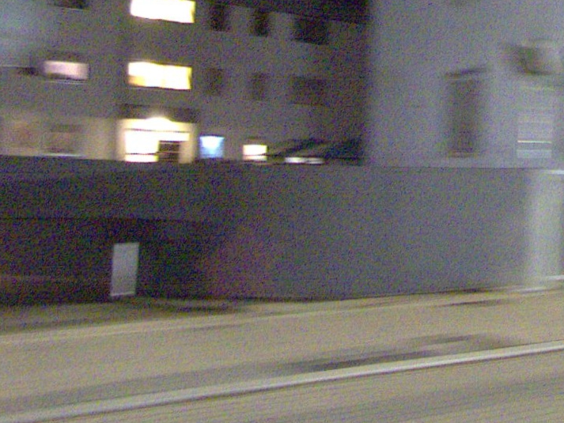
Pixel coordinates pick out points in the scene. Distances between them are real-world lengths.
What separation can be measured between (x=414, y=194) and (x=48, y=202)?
16.4 metres

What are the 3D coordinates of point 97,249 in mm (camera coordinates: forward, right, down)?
(29680, -6182, 1210)

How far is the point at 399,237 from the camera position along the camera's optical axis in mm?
12328

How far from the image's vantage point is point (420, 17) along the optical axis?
1765 cm

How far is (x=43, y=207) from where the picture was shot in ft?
84.1

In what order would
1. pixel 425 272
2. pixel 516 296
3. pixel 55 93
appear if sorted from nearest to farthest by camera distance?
pixel 516 296, pixel 425 272, pixel 55 93

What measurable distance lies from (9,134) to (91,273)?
265 inches

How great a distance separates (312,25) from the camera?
36.9 m

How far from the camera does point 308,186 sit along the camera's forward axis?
16.5m

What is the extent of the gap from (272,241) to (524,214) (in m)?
10.3

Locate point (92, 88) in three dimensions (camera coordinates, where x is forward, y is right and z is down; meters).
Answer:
(33.64, -7.33, -4.83)

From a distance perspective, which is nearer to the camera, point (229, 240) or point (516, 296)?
point (516, 296)

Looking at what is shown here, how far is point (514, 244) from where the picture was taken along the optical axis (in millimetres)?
9244

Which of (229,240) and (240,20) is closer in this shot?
(229,240)

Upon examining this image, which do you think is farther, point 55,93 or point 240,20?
point 240,20

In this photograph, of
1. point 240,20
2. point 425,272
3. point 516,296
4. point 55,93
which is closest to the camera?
point 516,296

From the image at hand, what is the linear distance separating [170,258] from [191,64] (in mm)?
10343

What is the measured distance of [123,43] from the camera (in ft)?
111

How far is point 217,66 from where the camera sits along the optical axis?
1393 inches

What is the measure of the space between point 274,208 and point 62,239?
13.3 metres

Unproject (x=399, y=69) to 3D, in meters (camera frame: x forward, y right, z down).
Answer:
(18.56, 2.81, -3.27)

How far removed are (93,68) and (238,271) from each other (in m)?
15.2

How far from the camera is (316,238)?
52.3 feet
